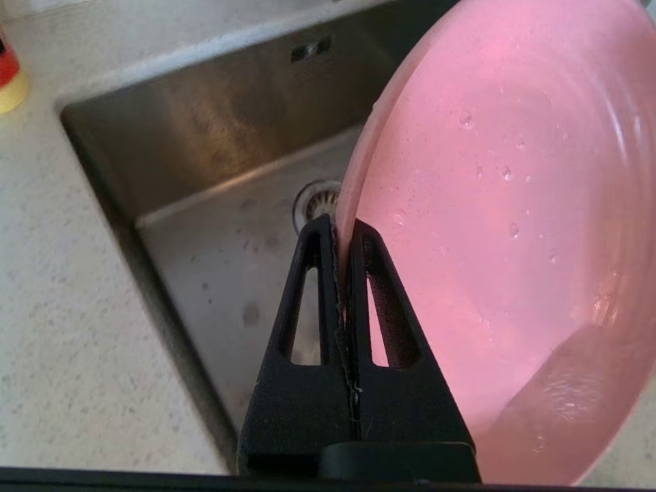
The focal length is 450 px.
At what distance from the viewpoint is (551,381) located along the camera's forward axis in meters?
0.201

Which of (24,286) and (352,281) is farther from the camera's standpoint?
(24,286)

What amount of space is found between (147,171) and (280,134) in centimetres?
16.9

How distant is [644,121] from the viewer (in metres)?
0.196

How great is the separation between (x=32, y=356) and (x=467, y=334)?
253 mm

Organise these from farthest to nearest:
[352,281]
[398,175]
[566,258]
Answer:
[566,258], [398,175], [352,281]

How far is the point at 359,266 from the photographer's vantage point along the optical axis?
4.21 inches

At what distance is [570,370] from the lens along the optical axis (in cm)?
20.3

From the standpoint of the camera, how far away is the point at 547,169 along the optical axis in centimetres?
19.1

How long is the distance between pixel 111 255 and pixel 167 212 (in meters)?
0.253

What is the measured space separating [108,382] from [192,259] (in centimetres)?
27.1

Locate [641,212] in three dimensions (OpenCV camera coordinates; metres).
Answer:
(0.137, -0.015, 0.207)

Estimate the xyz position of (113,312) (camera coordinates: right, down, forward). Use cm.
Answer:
(-14.1, 4.4, 28.2)

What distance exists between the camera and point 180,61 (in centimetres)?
38.1

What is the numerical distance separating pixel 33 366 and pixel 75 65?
245 mm

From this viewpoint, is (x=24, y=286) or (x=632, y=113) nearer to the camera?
(x=632, y=113)

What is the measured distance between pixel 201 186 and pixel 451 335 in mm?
433

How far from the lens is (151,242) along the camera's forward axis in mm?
522

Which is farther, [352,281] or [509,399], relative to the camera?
[509,399]

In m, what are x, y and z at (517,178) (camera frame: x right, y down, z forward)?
(0.075, -0.027, 0.185)

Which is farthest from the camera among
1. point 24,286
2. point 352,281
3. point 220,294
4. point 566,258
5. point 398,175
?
point 220,294

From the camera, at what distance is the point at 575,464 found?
178 millimetres

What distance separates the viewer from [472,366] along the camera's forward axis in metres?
0.186
